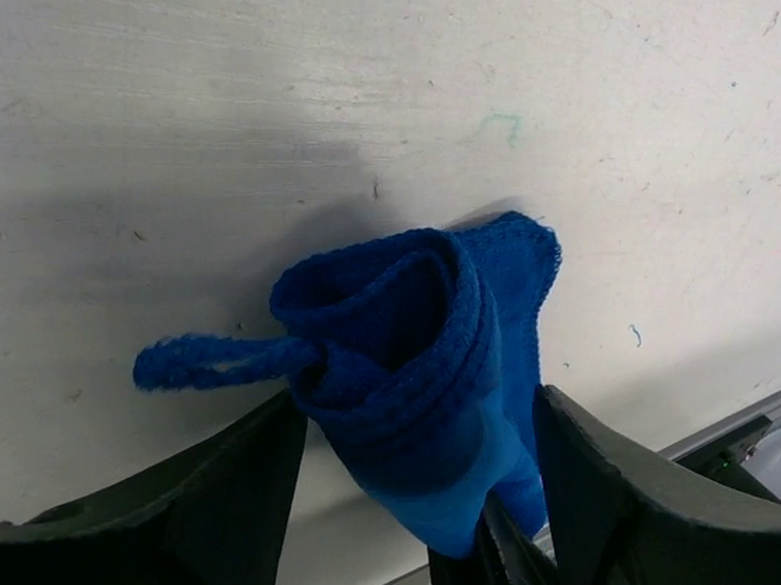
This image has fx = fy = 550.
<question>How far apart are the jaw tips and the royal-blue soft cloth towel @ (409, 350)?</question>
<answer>Estimated at 3.7 centimeters.</answer>
